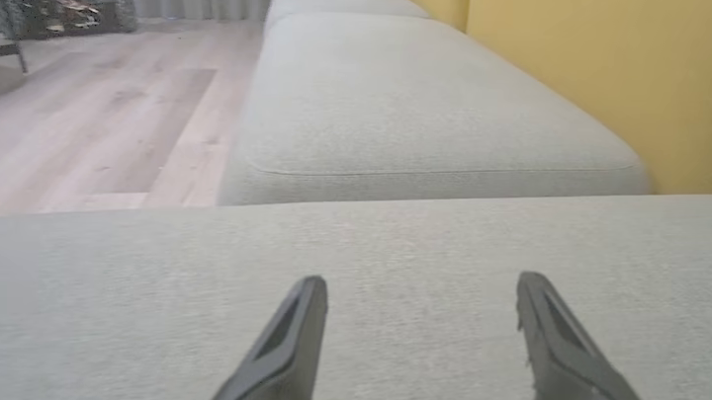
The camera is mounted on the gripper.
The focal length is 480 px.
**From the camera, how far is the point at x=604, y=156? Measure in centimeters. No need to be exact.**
60 cm

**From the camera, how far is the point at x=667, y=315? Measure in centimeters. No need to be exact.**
26 cm

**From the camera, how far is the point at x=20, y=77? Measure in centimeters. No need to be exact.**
211 cm

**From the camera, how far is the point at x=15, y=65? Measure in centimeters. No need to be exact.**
227 cm

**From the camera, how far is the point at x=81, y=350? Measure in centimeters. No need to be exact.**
25 cm

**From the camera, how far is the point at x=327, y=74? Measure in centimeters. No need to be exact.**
81 cm

